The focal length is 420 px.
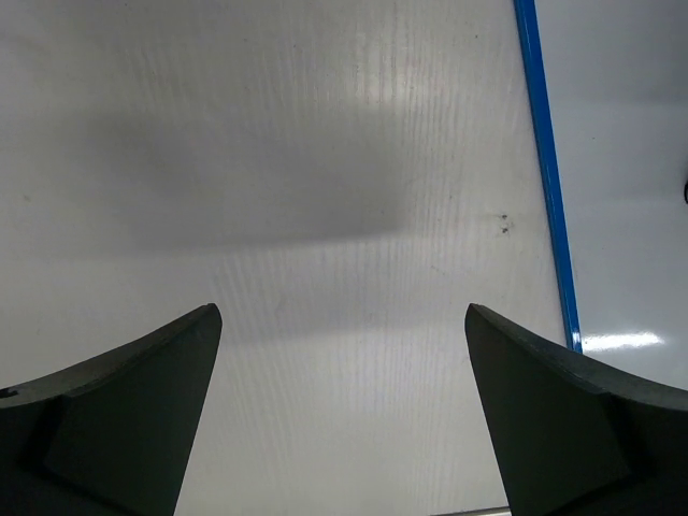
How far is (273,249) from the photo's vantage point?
0.19 metres

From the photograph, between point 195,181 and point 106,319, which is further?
point 106,319

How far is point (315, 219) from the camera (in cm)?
18.2

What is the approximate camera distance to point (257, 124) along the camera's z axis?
6.43 inches

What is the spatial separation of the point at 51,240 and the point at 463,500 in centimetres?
27.6

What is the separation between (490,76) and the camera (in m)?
0.16

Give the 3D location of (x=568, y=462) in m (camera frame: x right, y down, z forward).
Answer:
(0.043, 0.039, 0.081)

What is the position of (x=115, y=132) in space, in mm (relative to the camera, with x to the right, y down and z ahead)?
(-89, -51, 160)

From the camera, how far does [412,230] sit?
0.19m

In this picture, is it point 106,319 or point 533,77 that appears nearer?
point 533,77

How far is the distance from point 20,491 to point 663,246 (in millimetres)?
247

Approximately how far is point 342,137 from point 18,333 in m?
0.17

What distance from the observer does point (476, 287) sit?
0.20 metres

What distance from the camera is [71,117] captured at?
0.516ft

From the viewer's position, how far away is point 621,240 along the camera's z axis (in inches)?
7.75

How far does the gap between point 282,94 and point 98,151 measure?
0.247 feet

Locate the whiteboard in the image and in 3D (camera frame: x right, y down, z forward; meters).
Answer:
(624, 161), at (0.119, -0.044, 0.180)

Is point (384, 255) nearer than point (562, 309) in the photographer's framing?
Yes
